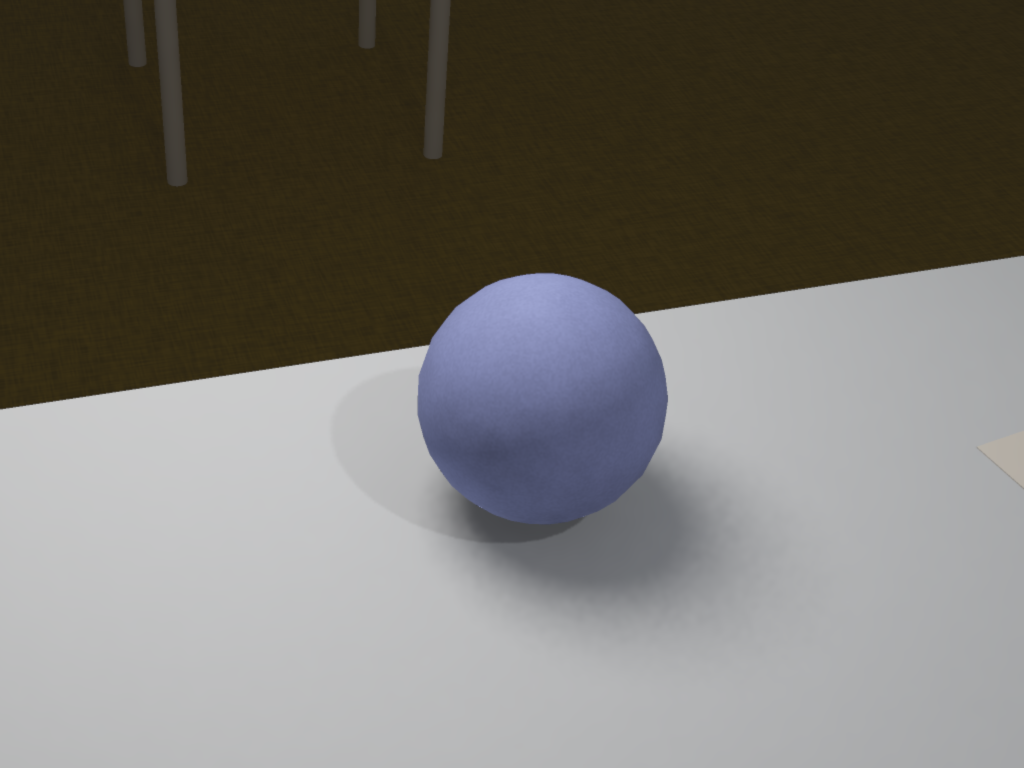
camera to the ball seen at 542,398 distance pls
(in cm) 31.0 cm.
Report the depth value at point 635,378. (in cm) 31.8 cm.
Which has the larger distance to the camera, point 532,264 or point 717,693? Point 532,264.
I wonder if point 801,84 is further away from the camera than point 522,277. Yes.
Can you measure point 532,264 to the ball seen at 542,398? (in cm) 171.6 cm.
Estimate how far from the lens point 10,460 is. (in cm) 35.0 cm.
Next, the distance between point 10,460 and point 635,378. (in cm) 14.9 cm.
